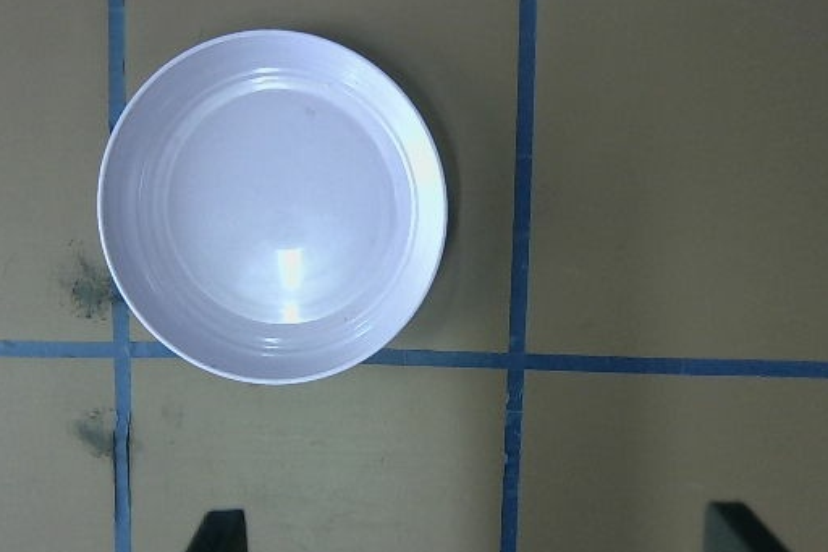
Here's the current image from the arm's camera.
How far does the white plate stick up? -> 2.2 centimeters
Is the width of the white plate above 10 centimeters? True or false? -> true
